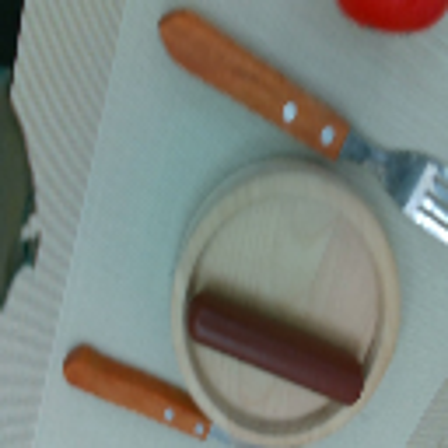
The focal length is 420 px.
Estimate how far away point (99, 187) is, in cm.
25.4
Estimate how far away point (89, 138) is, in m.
0.244
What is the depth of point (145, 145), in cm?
24.4
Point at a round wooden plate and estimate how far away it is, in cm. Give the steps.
Position in the image: (288, 239)
Edge pixels: (173, 302), (397, 302)
Size in pixels = 397 - 173 = 224 px
True size ≈ 13.1 cm
Depth = focal length × true size / size in pixels = 420 × 13.1 / 224 = 24.6 cm
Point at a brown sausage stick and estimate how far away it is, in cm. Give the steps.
Position in the image: (295, 355)
Edge pixels: (190, 311), (361, 383)
Size in pixels = √((361 - 190)² + (383 - 311)²) = 186 px
True size ≈ 11.0 cm
Depth = focal length × true size / size in pixels = 420 × 11.0 / 186 = 24.8 cm
